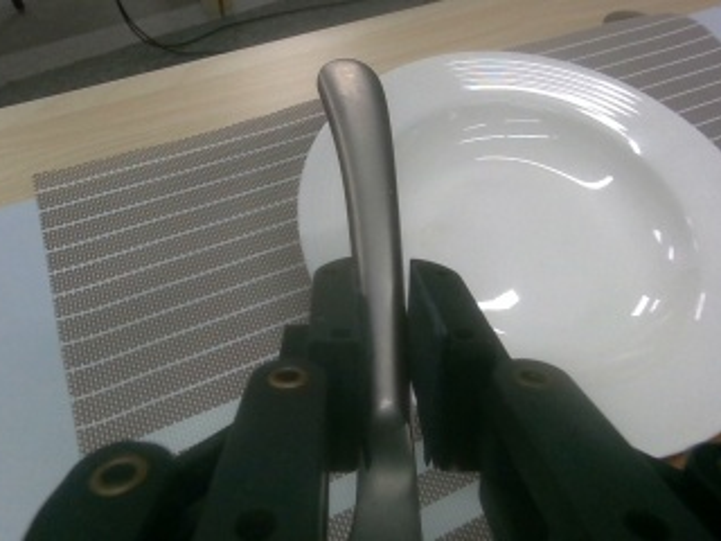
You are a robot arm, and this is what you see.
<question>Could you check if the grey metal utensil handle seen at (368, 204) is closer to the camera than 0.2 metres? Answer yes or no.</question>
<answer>yes</answer>
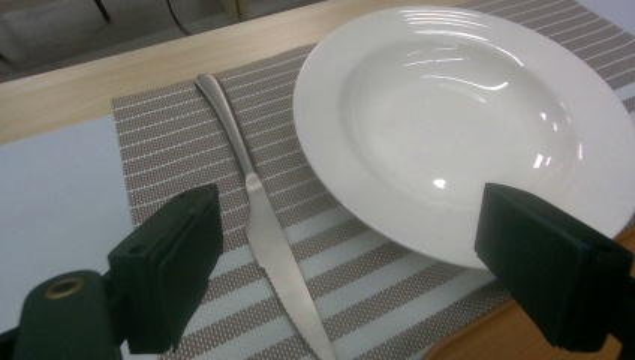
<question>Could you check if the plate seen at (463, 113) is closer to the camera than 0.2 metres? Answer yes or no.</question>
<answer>no</answer>
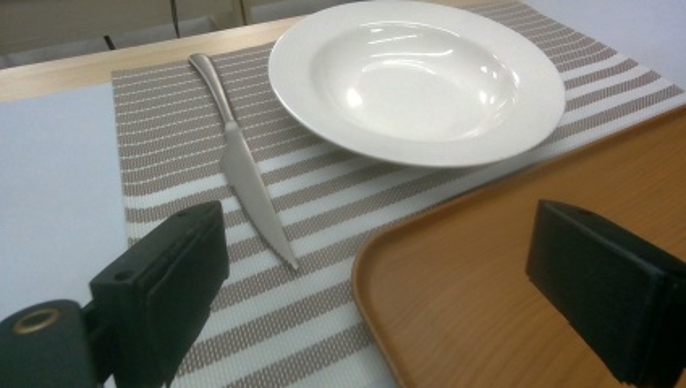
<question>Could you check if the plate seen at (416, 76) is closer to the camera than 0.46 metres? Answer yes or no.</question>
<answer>yes</answer>
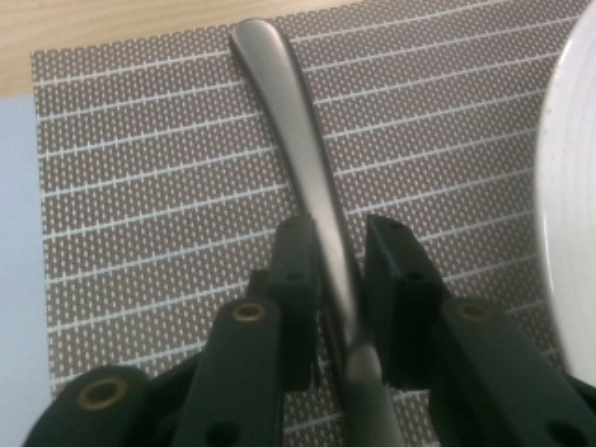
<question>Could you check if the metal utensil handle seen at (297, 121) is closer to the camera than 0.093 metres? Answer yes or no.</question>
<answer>no</answer>
